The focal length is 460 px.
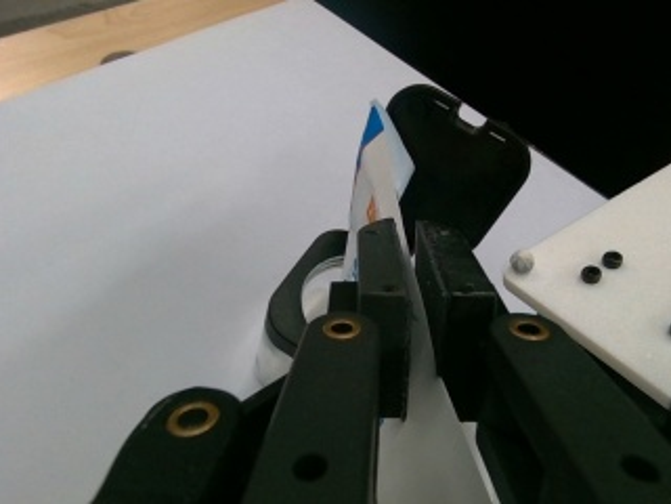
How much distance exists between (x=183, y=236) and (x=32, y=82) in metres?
0.211

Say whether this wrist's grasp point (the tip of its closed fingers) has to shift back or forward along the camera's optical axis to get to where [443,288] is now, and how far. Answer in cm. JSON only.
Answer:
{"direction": "back", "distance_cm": 2.7}

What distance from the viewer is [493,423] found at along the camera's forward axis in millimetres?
76

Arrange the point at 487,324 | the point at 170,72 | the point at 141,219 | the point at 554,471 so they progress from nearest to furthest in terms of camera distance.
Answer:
the point at 554,471 < the point at 487,324 < the point at 141,219 < the point at 170,72

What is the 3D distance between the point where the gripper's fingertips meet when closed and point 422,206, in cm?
12.6

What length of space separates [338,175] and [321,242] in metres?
0.158

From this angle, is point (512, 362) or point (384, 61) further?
point (384, 61)

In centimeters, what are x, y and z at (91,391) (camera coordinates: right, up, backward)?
(-13.1, -7.5, -25.1)

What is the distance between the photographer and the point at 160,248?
0.309m

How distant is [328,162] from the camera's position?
39.2 centimetres

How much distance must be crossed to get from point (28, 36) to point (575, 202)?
0.534 metres

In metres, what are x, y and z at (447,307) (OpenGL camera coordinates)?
(0.020, -0.010, -0.081)

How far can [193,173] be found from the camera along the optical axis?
351 mm

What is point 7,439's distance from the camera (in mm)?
230

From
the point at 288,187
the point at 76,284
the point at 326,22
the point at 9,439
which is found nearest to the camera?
the point at 9,439

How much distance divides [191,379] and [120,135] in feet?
0.666

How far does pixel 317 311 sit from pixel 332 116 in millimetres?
260

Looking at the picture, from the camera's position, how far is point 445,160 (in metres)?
0.216

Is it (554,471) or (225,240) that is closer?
(554,471)

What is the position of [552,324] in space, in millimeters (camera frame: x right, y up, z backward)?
(37, -12, -76)

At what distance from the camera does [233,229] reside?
1.086 ft

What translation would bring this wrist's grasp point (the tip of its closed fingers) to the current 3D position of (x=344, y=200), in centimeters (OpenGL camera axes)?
(-0.8, 4.4, -26.0)

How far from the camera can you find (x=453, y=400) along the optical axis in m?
0.083

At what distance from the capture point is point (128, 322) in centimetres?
27.6

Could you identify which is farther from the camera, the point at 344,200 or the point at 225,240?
the point at 344,200

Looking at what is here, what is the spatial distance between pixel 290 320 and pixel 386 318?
132mm

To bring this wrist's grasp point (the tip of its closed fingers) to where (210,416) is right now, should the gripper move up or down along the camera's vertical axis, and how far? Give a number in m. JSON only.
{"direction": "down", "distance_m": 0.020}
